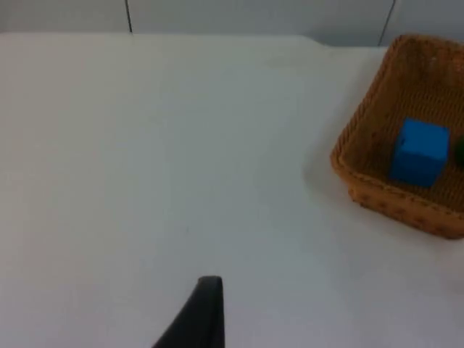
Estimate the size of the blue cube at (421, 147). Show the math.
Actual size ≈ 7.2 cm
Edges: (413, 184), (427, 123)
Apparent size = √((427 − 413)² + (184 − 123)²) = 63 px
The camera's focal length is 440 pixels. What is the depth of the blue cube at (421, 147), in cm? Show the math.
Depth = focal length × actual size ÷ apparent size = 440 × 7.2 ÷ 63 = 50.3 cm
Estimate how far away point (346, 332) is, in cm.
42.9
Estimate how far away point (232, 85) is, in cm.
63.9
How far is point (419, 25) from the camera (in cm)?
71.6
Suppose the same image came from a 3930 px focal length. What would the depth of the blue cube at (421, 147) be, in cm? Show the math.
Depth = focal length × actual size ÷ apparent size = 3930 × 7.2 ÷ 63 = 449.1 cm
